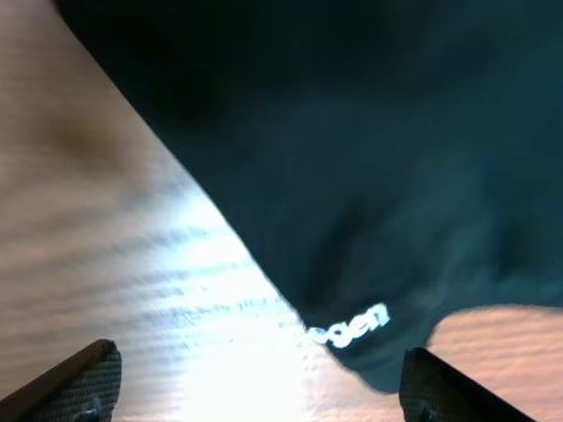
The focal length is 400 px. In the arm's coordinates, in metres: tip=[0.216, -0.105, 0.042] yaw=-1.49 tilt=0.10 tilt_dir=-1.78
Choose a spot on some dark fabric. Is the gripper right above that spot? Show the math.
Dark fabric: pixel (411, 136)
Going straight down, the gripper lands at: (247, 246)
Error right in the picture ~ 0.052 m
Error up in the picture ~ 0.040 m
Picture right, in the arm's axes = (cos(yaw), sin(yaw)) = (cos(-1.49), sin(-1.49)) = (0.081, -0.997)
Picture up, in the arm's axes = (-sin(yaw), cos(yaw)) = (0.997, 0.081)
Move = error right * picture right + error up * picture up = 0.052 * (0.081, -0.997) + 0.040 * (0.997, 0.081) = (0.044, -0.049) m
Goal = tip + move = (0.216, -0.105) + (0.044, -0.049) = (0.260, -0.154) m
Length of the move = sqrt(0.044**2 + (-0.049)**2) = 0.066 m
Lined up (within 0.02 m)? 0.066 >= 0.02, so no
